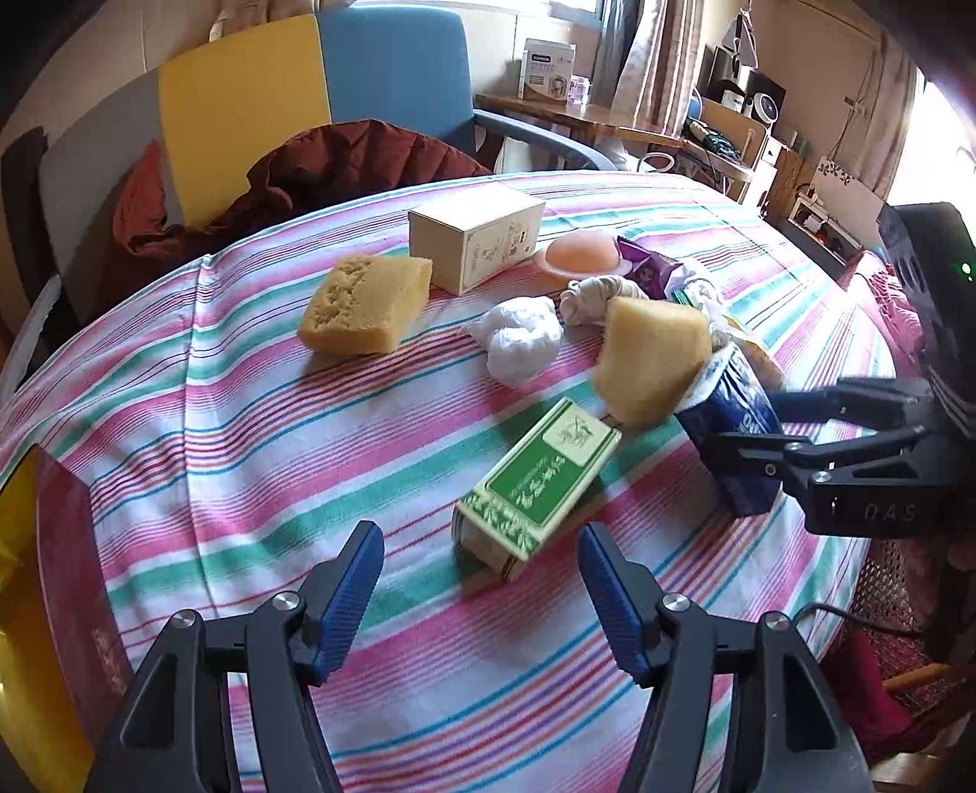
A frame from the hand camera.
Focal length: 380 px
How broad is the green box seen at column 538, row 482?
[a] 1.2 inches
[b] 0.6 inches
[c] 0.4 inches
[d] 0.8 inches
[a] 1.2 inches
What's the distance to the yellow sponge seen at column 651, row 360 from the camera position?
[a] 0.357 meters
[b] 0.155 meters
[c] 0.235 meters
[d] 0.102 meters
[b] 0.155 meters
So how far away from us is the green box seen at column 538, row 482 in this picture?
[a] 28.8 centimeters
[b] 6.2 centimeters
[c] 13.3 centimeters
[c] 13.3 centimeters
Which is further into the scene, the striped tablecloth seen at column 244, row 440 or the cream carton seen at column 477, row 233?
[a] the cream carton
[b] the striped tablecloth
[a] the cream carton
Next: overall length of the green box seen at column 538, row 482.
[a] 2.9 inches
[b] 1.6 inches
[a] 2.9 inches
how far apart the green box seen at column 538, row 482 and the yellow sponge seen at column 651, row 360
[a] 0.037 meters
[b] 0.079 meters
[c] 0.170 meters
[b] 0.079 meters
